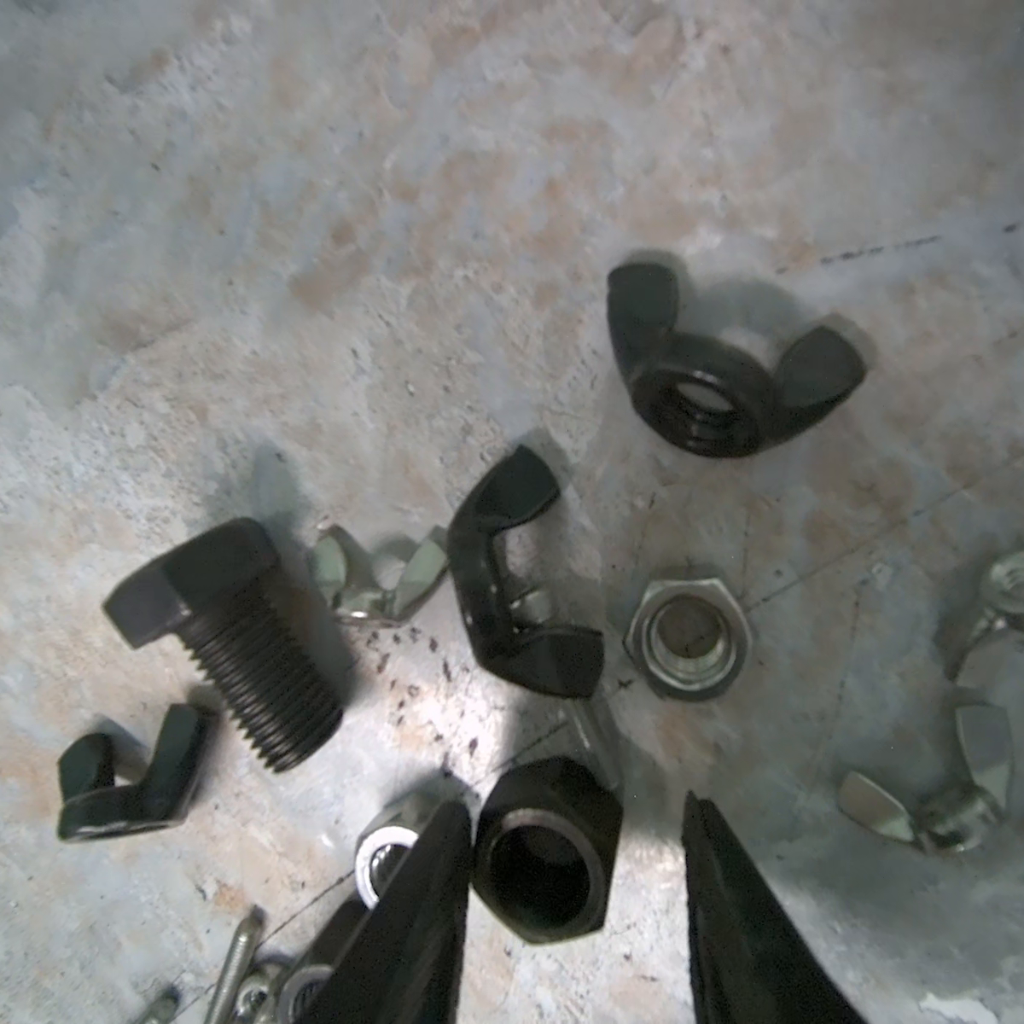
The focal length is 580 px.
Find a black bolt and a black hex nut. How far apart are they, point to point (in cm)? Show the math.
Black bolt: at (236, 638), depth ~ 9.9 cm
Black hex nut: at (546, 856), depth ~ 10.0 cm
Offset across the image ~ 6.4 cm
Depth offset = 10.0 - 9.9 = 0.1 cm
Total distance = sqrt(offset across the image**2 + depth offset**2) = sqrt(6.4**2 + 0.1**2) = 6.4 cm
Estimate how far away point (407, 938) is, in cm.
6.7
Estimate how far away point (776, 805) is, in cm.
9.8
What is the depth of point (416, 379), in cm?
10.3
